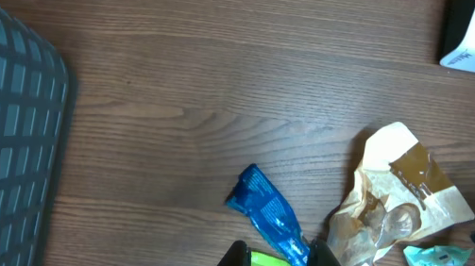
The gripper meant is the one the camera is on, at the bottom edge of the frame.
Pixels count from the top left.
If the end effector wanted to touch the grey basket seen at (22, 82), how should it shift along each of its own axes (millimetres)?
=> Looks like 213 mm left, 10 mm up and 185 mm forward.
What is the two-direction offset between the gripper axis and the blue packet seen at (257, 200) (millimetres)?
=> The in-plane displacement from the gripper axis to the blue packet seen at (257, 200) amounts to 19 mm left and 139 mm down.
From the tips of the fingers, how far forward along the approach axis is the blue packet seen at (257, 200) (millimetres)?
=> That'd be 225 mm.
